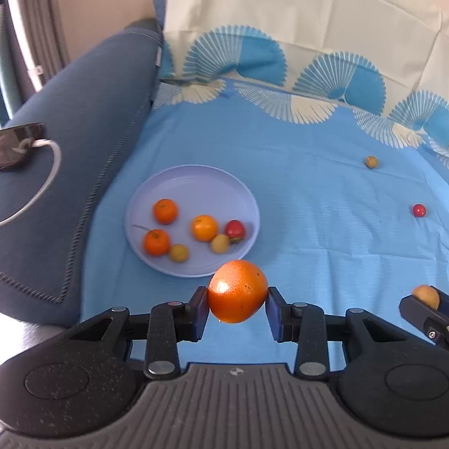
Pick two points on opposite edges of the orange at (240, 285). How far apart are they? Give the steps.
Actual size ≈ 3.5 cm
Edges: (213, 314), (258, 268)
Apparent size = sqrt((258 - 213)^2 + (314 - 268)^2) = 64 px
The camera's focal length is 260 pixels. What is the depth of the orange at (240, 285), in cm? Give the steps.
Depth = focal length * actual size / apparent size = 260 * 3.5 / 64 = 14.2 cm
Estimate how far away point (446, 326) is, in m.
0.112
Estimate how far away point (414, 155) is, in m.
0.545
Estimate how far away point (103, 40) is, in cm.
45.1
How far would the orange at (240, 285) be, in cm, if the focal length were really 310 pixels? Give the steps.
Depth = focal length * actual size / apparent size = 310 * 3.5 / 64 = 17.0 cm
